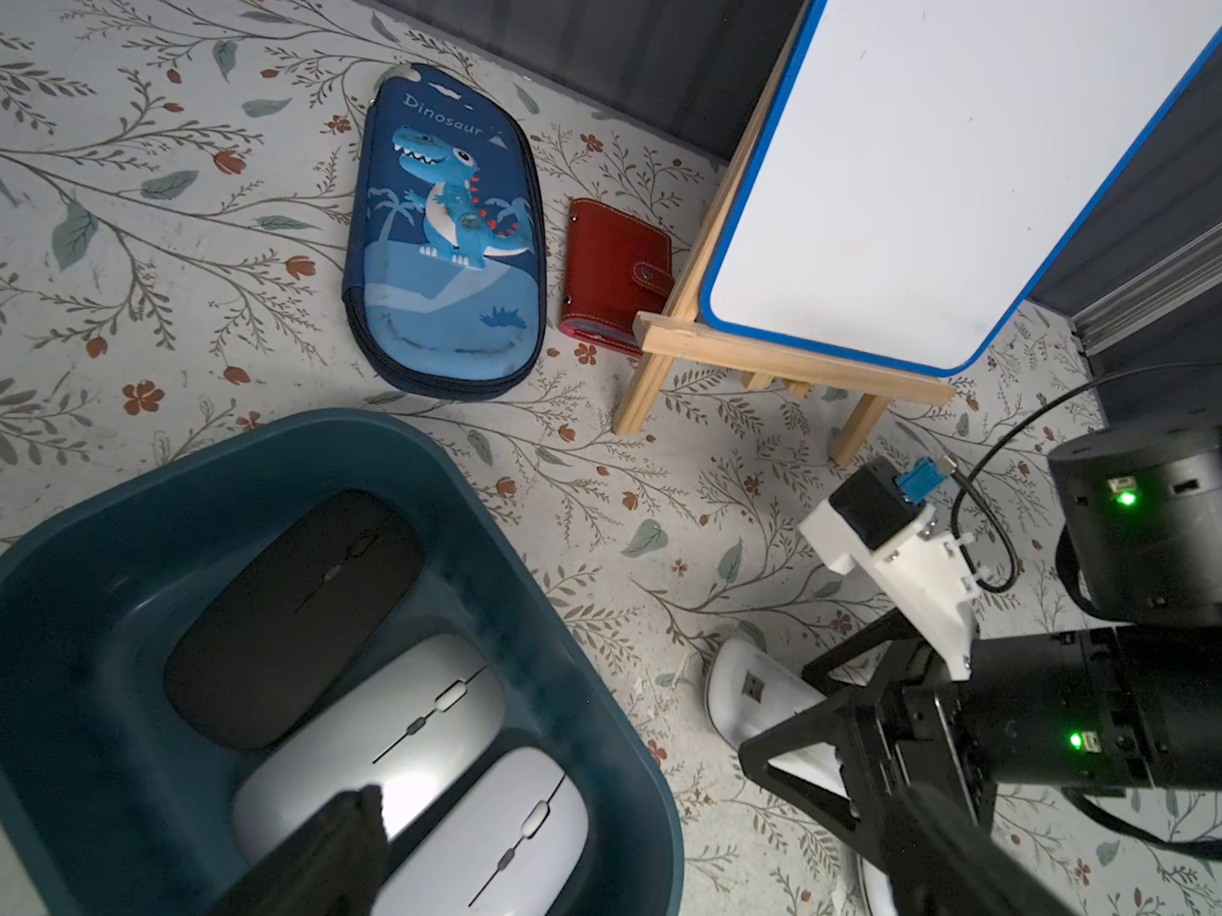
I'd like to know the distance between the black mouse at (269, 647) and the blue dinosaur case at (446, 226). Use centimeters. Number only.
22.7
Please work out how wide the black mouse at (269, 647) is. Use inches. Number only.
2.2
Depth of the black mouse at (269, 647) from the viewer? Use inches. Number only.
8.9
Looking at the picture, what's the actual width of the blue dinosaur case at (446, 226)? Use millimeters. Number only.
108
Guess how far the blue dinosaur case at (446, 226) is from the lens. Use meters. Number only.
0.320
